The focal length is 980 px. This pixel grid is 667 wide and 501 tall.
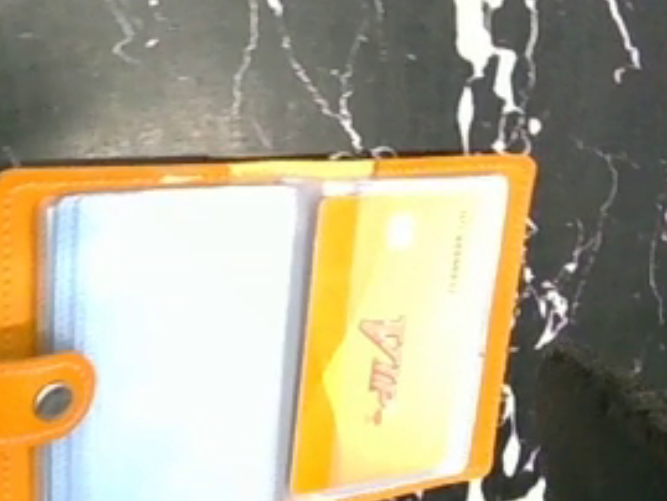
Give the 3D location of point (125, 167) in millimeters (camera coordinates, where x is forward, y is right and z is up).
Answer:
(225, -49, 20)

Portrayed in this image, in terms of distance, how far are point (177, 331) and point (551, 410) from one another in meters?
0.11

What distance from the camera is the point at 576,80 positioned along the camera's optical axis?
296 mm

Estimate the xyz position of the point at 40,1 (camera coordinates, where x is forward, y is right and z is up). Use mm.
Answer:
(206, -64, 54)

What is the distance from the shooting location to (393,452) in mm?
286

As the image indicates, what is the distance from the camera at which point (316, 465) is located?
0.886 feet

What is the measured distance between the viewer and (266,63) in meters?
0.24

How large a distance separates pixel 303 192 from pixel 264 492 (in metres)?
0.08

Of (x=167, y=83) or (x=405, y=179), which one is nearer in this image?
(x=167, y=83)

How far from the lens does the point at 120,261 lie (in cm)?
22.2

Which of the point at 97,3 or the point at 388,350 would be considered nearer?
the point at 97,3

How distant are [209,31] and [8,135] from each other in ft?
0.17

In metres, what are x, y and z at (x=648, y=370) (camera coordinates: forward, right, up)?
(0.353, 0.111, -0.042)

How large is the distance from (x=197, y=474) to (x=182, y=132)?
87 millimetres

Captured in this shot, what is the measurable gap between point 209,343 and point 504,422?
0.402 feet

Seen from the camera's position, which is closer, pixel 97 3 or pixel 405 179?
pixel 97 3

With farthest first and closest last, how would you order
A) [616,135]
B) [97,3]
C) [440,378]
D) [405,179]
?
[616,135], [440,378], [405,179], [97,3]

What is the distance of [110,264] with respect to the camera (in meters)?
0.22

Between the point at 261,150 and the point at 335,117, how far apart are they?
23 millimetres

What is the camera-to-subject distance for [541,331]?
31.8 cm

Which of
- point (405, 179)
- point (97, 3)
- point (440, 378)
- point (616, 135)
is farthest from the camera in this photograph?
point (616, 135)

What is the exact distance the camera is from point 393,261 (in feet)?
0.87

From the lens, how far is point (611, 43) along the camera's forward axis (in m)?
0.30
